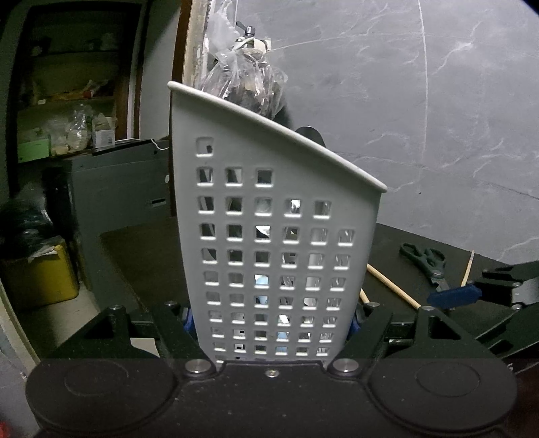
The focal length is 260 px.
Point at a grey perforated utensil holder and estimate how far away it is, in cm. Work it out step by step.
Position in the image: (278, 216)
Edge pixels: (178, 222), (375, 222)
Apparent size = 375 - 178 = 197 px
Physical size ≈ 7.2 cm
Depth = focal length · physical size / apparent size = 260 · 7.2 / 197 = 9.5 cm
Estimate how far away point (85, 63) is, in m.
1.12
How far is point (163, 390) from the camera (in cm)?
4.7
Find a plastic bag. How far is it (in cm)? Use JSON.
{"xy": [242, 78], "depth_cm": 47.2}
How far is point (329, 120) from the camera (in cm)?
55.2
